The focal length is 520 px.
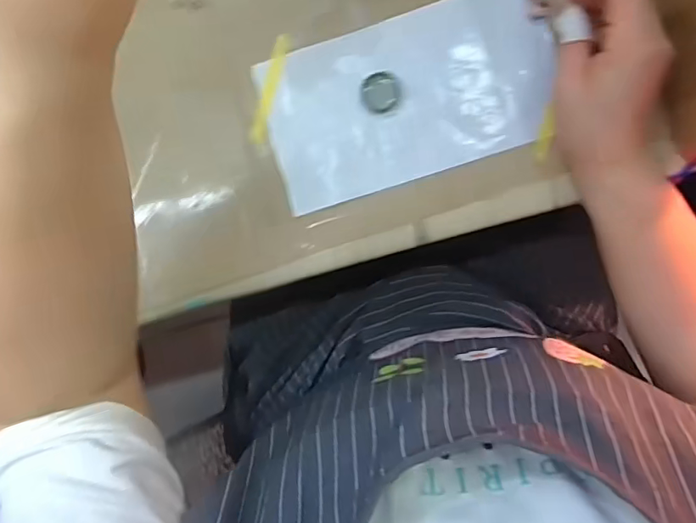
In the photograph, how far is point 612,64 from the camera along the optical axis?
0.325 meters

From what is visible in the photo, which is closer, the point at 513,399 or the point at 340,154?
the point at 513,399

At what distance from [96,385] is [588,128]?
0.349 metres

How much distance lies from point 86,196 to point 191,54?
0.223 meters

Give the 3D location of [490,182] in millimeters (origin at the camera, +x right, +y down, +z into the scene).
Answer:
(110, -61, 400)

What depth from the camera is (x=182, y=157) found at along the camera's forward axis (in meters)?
0.407

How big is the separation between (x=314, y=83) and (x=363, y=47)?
4.6cm

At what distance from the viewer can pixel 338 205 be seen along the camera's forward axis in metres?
0.404

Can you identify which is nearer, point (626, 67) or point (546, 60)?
point (626, 67)

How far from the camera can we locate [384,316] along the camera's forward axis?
1.626 feet

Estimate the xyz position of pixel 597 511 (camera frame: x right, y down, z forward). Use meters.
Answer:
(0.120, 0.120, 0.248)

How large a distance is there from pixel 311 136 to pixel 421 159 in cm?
8.6

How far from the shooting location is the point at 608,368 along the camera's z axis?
32.2 centimetres

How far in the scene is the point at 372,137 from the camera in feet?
1.307

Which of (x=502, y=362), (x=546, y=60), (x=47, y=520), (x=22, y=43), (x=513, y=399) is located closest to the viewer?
(x=22, y=43)

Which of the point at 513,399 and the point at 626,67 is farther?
the point at 626,67

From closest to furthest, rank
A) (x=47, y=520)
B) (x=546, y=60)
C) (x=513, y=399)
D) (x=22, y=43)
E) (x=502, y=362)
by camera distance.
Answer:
1. (x=22, y=43)
2. (x=47, y=520)
3. (x=513, y=399)
4. (x=502, y=362)
5. (x=546, y=60)

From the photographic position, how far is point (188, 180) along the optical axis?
0.408 m

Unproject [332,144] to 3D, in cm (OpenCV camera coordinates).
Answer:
(-1.2, -9.1, 40.2)

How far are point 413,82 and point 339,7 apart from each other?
81 mm

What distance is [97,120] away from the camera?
0.658 ft

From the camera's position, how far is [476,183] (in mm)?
400

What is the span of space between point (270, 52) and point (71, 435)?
296mm
